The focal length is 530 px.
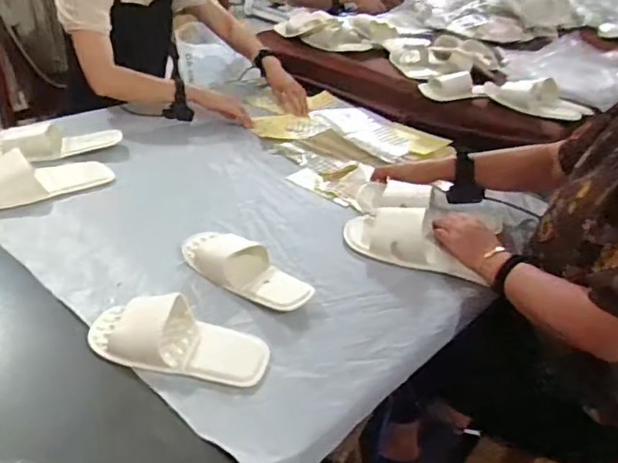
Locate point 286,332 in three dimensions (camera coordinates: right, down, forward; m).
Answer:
(-0.031, 0.138, 0.726)

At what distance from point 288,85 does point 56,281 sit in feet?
2.427

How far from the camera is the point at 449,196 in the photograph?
1027 mm

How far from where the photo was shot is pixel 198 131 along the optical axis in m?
1.153

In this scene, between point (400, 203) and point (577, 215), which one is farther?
point (400, 203)

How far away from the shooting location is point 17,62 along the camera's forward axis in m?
1.525

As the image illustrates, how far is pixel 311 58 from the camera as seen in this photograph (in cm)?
143.5

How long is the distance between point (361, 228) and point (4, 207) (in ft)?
1.913

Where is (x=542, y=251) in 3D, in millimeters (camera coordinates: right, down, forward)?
(361, 32, 834)

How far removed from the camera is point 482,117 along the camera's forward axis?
4.094 feet

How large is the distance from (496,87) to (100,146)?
2.870ft

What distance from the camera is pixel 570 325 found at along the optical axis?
706mm

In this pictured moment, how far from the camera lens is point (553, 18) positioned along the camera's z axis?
1688 mm

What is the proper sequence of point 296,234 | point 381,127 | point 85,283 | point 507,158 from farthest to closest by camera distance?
point 381,127 > point 507,158 > point 296,234 > point 85,283

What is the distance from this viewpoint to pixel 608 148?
727mm

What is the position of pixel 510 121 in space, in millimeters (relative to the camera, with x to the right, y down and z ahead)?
(451, -247, 1207)

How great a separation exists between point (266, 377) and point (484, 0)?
1538 millimetres

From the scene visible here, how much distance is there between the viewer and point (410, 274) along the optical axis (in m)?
0.846

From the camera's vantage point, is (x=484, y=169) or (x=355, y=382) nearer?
(x=355, y=382)

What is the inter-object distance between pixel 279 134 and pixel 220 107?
150 millimetres

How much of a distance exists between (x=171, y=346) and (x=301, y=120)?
0.703 meters

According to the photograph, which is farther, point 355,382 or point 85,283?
point 85,283

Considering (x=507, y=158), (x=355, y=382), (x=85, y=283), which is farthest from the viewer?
(x=507, y=158)
